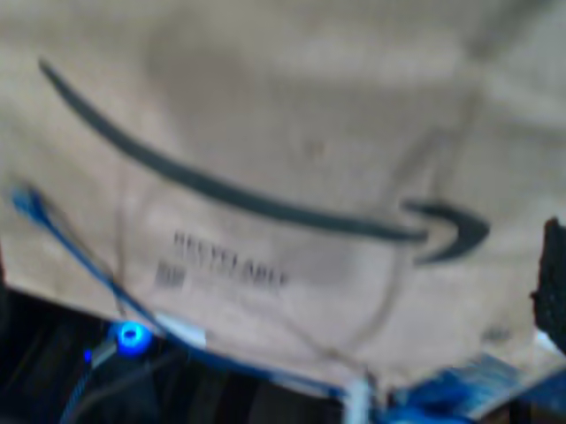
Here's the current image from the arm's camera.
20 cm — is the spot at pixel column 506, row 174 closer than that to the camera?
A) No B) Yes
A) No

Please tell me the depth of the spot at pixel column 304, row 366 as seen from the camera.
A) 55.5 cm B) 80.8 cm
A) 55.5 cm

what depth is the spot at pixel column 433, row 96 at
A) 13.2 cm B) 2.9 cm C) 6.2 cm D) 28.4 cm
D) 28.4 cm

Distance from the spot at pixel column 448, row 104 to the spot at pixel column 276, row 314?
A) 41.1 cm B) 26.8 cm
B) 26.8 cm

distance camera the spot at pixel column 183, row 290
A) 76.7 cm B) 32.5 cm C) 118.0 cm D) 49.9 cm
D) 49.9 cm

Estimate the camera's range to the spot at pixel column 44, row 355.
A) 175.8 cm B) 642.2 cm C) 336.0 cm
A) 175.8 cm

